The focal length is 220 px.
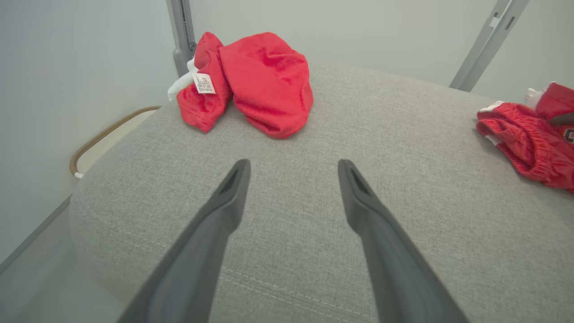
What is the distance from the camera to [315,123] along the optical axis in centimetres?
29.4

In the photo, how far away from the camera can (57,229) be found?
1.553 feet

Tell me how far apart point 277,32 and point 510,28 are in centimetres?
70.5

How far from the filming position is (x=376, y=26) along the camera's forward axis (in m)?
0.682

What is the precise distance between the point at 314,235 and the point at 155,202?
0.511ft

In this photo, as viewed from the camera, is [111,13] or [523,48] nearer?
[111,13]

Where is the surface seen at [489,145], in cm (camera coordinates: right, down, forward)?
(27.9, -1.4, 29.1)

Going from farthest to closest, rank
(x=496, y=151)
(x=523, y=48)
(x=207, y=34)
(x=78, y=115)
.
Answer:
1. (x=523, y=48)
2. (x=78, y=115)
3. (x=207, y=34)
4. (x=496, y=151)

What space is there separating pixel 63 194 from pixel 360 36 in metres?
0.926

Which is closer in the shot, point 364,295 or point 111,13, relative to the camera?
point 364,295

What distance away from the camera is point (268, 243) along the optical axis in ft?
0.634

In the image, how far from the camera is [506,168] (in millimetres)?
261

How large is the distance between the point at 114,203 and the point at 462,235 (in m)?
0.338

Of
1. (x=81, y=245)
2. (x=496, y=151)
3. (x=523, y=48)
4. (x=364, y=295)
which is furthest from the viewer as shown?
(x=523, y=48)

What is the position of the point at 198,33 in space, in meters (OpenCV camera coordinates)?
(-0.345, -0.481, 0.852)

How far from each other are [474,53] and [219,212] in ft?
2.949

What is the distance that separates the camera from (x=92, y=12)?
0.459m

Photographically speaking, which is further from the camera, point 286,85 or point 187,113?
point 286,85

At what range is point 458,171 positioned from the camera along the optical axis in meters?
0.251

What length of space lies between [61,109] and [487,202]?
2.433 feet

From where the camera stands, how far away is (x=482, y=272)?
0.599ft

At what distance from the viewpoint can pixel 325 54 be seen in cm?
77.8

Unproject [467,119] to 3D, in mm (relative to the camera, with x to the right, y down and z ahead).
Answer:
(285, -57, 337)
